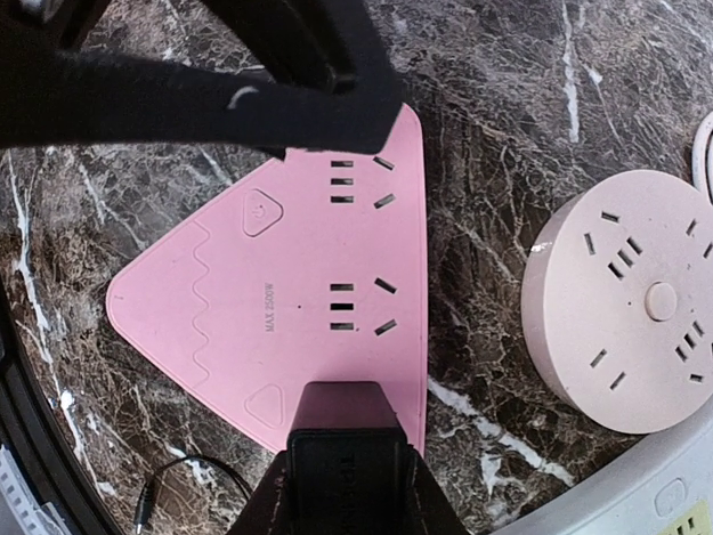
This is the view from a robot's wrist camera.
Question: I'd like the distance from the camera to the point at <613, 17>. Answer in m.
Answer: 0.150

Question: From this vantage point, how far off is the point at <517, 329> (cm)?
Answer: 14.9

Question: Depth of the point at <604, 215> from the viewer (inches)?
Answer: 4.7

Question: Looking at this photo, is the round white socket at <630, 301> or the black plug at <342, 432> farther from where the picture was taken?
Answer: round white socket

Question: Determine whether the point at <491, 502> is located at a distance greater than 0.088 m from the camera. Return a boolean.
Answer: True

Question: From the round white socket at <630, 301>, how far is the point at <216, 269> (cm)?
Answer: 14.5

